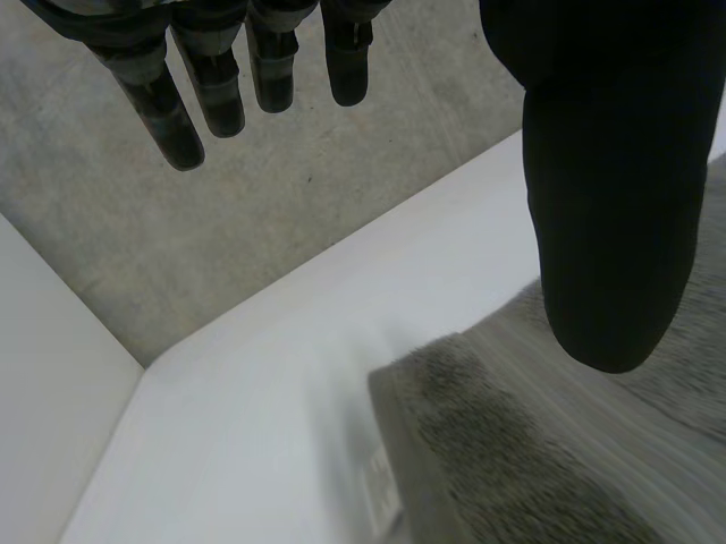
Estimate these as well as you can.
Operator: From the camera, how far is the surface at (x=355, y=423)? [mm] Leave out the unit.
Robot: 286
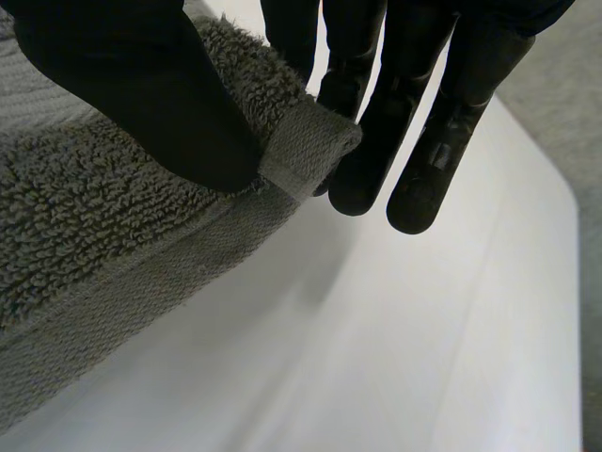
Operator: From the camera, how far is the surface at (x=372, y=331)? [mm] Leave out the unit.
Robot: 203
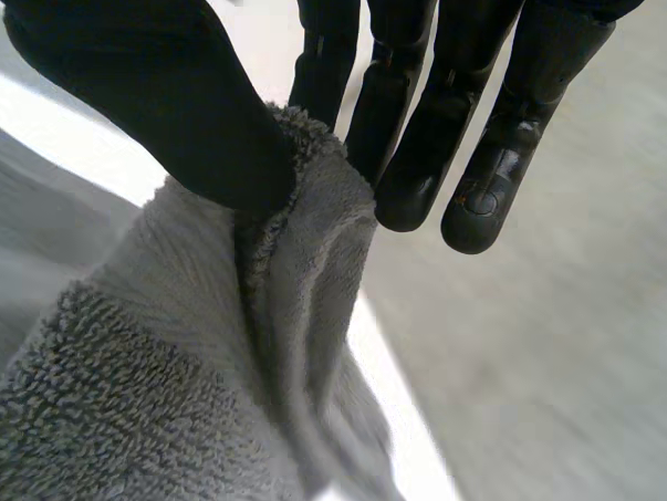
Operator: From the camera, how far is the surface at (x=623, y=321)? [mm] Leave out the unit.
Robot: 523
